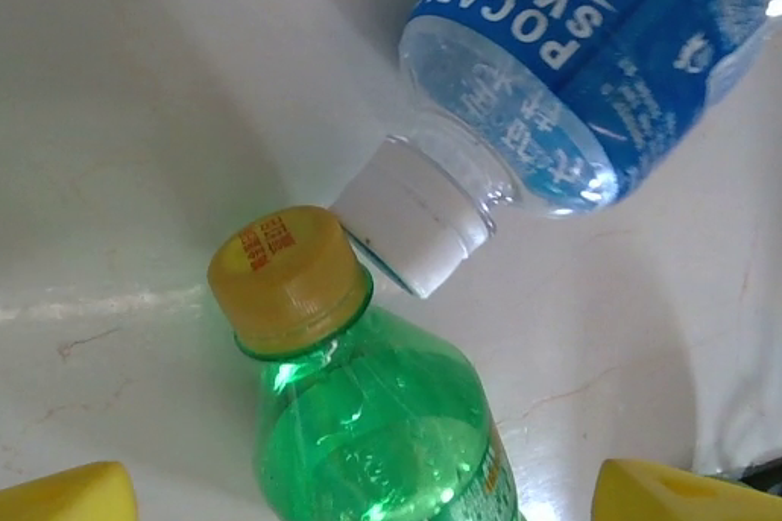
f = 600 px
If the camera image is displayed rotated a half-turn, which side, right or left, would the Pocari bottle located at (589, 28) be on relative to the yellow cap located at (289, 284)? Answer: left
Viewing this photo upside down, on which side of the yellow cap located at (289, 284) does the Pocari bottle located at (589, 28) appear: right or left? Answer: left
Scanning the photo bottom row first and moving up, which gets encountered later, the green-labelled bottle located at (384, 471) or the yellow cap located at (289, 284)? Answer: the yellow cap
